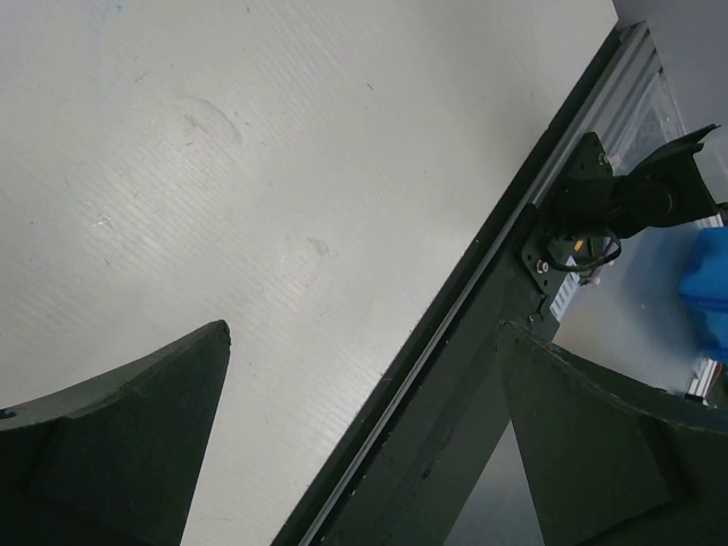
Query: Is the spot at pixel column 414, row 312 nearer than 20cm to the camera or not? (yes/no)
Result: No.
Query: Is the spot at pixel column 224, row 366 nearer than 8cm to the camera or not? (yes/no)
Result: No.
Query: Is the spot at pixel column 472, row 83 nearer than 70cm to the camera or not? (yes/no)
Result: Yes.
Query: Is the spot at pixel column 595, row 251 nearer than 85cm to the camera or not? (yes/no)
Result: Yes.
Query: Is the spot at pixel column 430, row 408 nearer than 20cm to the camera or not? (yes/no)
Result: No.
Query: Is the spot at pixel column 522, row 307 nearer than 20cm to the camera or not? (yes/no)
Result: No.
